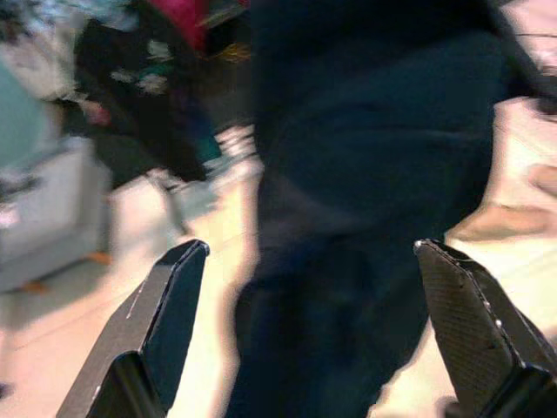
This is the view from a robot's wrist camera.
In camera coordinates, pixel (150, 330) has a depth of 7.0 cm.
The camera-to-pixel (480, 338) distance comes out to 7.5 cm.
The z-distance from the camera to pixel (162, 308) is 7.6 cm.
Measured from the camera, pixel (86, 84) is 89.0 cm away.
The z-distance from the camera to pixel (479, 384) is 7.5 cm.
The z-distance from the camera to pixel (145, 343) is 6.8 cm.
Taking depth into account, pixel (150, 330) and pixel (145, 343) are 0.3 cm apart.
